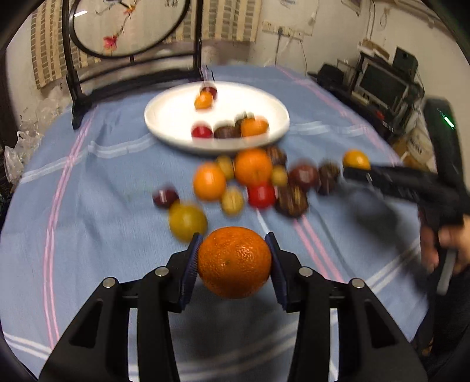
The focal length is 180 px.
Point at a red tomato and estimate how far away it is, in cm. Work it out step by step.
Pixel: (261, 194)
Opposite edges: (248, 197), (275, 194)
Size in pixels = √((275 - 248)² + (197 - 194)²) = 27 px
Physical size ≈ 2.9 cm
Depth = focal length · physical size / size in pixels = 180 · 2.9 / 27 = 19.3 cm
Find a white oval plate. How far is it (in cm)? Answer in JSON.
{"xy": [173, 115], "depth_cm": 30.5}
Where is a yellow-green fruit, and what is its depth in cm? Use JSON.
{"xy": [187, 219], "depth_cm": 15.1}
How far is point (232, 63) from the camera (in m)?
0.96
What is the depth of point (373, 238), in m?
0.18
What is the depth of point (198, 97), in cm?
30.4
